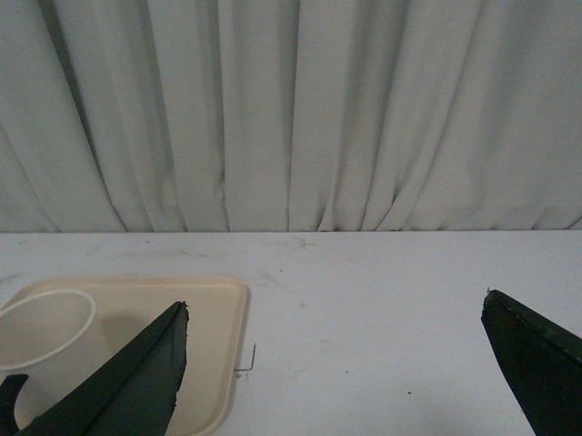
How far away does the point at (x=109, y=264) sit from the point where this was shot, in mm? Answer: The depth is 538 mm.
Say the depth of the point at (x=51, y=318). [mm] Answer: The camera is 334 mm from the point at (x=51, y=318).
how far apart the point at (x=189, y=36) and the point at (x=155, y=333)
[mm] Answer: My estimate is 422 mm.
